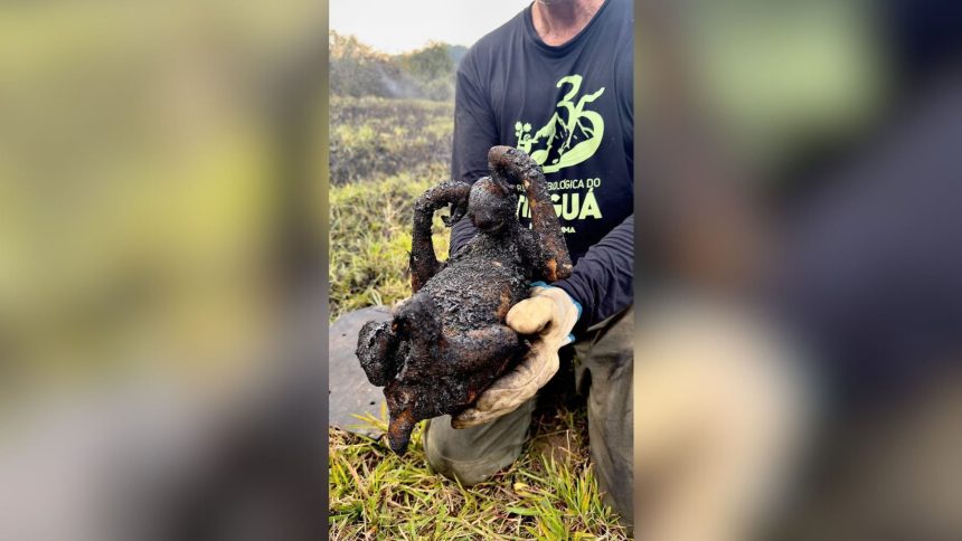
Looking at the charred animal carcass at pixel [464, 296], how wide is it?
About 203 mm, judging by the image.
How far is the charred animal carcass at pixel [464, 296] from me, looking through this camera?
Roughly 950 mm from the viewpoint.
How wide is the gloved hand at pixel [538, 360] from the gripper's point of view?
Roughly 102 mm.
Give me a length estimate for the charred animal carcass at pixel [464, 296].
462 mm end to end.
